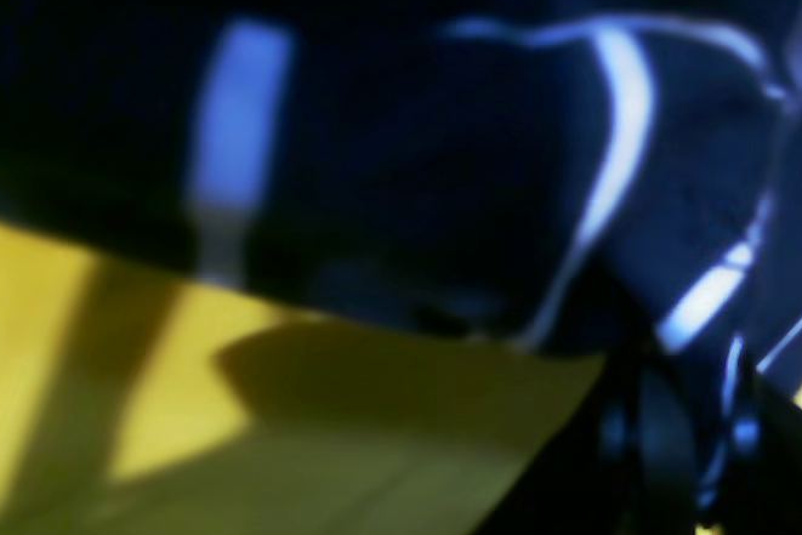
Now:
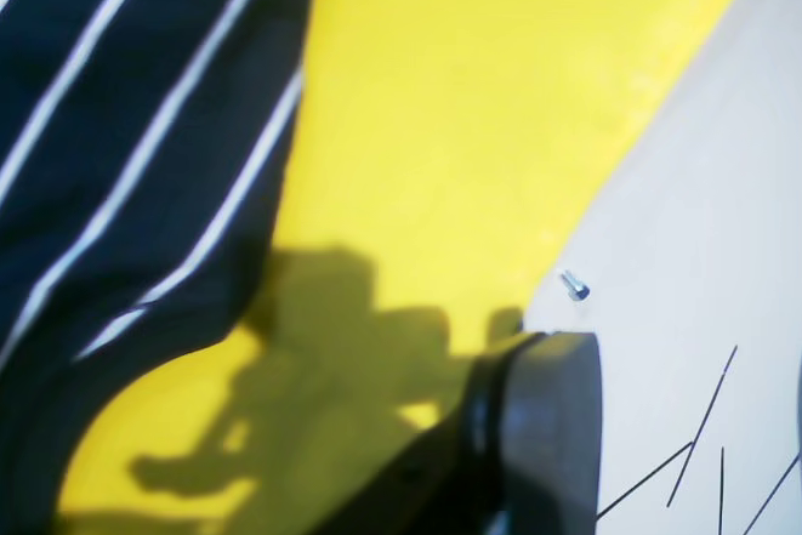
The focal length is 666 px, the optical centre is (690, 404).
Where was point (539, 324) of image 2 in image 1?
out of view
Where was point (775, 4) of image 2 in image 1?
out of view
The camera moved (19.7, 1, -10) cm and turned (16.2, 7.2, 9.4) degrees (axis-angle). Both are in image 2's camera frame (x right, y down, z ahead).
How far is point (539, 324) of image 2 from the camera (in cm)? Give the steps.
Same point in image 1: out of view, so can't triangulate
Depth by eye: about 35.0 cm
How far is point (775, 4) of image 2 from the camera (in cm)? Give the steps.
Same point in image 1: out of view, so can't triangulate
Depth by eye: about 39.2 cm
